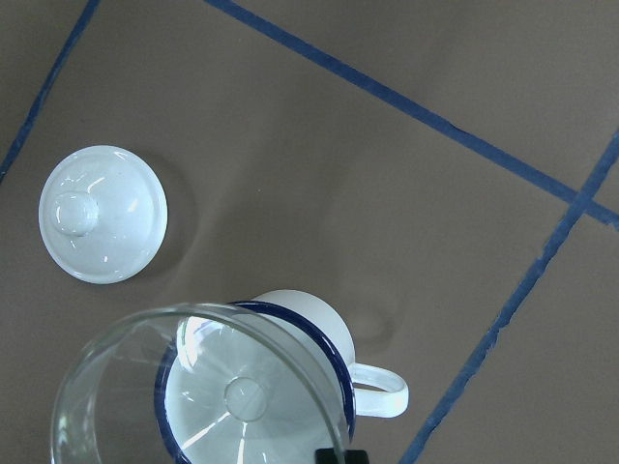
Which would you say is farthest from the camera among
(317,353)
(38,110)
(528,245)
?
(38,110)

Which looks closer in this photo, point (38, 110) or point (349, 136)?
point (349, 136)

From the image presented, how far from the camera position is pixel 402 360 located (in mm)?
323

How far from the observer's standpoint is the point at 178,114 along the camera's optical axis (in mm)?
352

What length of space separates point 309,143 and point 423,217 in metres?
0.099

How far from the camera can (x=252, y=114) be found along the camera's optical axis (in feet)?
1.120

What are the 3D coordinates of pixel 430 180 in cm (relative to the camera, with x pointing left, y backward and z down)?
(-8.6, -31.9, -3.8)

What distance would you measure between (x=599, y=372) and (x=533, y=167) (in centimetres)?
14.5

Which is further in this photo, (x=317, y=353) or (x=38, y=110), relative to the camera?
(x=38, y=110)

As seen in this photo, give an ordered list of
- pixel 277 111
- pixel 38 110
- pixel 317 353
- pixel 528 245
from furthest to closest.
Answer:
pixel 38 110 → pixel 277 111 → pixel 528 245 → pixel 317 353

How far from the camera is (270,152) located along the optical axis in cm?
33.9

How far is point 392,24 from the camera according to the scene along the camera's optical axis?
323mm

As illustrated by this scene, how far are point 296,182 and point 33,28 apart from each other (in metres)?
0.262

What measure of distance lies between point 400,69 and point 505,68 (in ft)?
0.233

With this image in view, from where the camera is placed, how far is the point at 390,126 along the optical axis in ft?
1.062

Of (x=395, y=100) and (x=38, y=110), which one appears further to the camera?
(x=38, y=110)

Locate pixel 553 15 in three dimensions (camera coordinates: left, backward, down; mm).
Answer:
(-167, -305, -149)

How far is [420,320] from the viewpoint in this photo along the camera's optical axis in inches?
12.64

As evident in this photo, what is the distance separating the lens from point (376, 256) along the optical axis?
1.069 ft

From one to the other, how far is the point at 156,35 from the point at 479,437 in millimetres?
387

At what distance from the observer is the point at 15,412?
1.244 feet

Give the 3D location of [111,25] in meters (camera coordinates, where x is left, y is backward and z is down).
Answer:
(0.160, -0.362, -0.168)

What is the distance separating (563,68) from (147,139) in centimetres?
30.8
